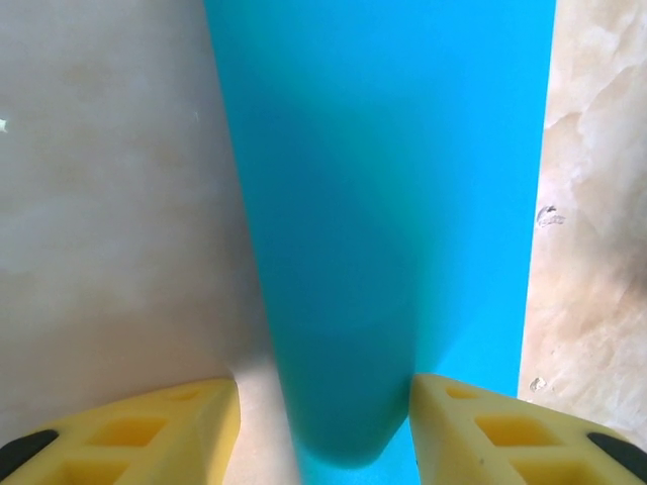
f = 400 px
**Let me know the depth of point [167, 17].**
about 6.2 centimetres

**Let me know the depth of point [187, 98].**
about 6.7 centimetres

**Let me know the depth of point [325, 138].**
about 7.9 centimetres

**Let me know the depth of point [333, 330].**
about 9.5 centimetres

**Let me know the depth of point [173, 106].**
about 6.7 centimetres

**Let me know the depth of point [307, 290].**
about 8.9 centimetres

